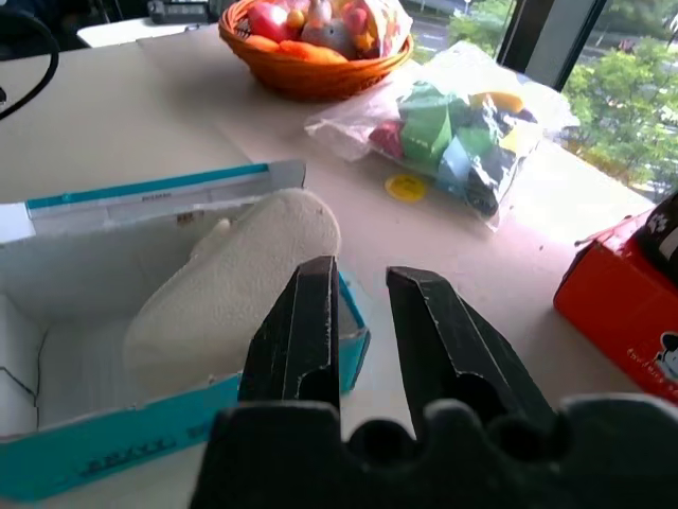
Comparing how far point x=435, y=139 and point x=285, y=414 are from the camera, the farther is point x=435, y=139.
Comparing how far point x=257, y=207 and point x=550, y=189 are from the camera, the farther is point x=550, y=189.
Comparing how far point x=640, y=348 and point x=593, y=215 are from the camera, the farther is point x=593, y=215.
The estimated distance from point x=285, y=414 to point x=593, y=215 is 0.495 metres.
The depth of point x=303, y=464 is 0.051 metres.
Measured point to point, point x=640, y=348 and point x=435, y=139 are 0.260 metres apart.
